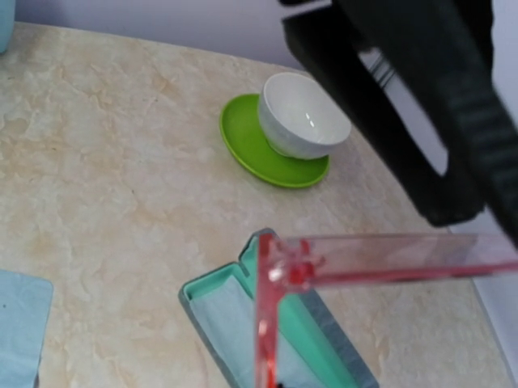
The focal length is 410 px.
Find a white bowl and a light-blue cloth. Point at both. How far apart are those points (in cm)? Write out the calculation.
White bowl: pixel (303, 123), depth ≈ 52.7 cm
Light-blue cloth: pixel (26, 295), depth ≈ 30.3 cm
Difference in the image plane ≈ 30.2 cm
Depth difference = 52.7 - 30.3 = 22.4 cm
Total distance = √(difference in the image plane² + depth difference²) = √(30.2² + 22.4²) = 37.6 cm
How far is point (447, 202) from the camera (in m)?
0.113
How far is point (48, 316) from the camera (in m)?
0.302
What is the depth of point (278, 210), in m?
0.468
